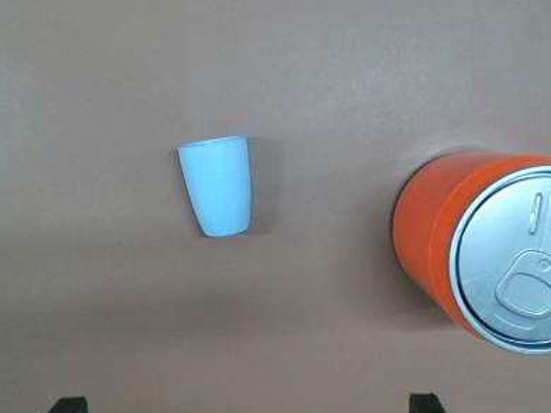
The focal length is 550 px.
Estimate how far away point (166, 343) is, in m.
0.685
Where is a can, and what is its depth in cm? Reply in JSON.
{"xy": [522, 242], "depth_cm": 46.3}
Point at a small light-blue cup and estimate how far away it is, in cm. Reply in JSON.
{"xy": [215, 162], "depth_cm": 60.0}
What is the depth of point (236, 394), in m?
0.693
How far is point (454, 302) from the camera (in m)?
0.478
